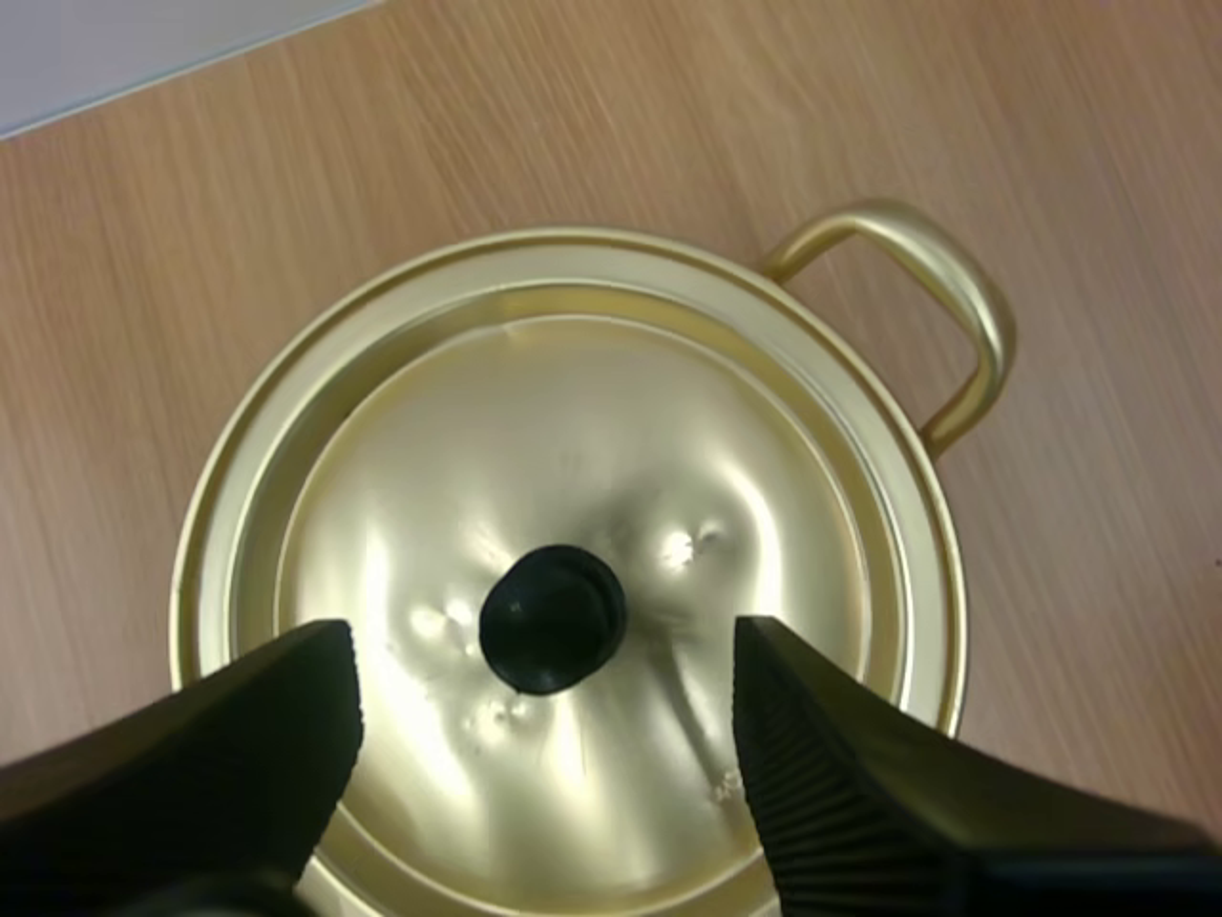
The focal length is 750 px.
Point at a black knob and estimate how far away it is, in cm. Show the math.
Pixel: (552, 621)
Endpoints: (497, 677), (608, 566)
Apparent span = sqrt((608 - 497)^2 + (677 - 566)^2) = 157 px
True span ≈ 3.0 cm
Depth = focal length * true span / apparent span = 750 * 3.0 / 157 = 14.3 cm
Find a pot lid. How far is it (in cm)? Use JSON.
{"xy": [571, 430], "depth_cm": 17.0}
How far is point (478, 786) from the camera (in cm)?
15.7
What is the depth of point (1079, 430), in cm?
22.2
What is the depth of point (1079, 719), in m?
0.216
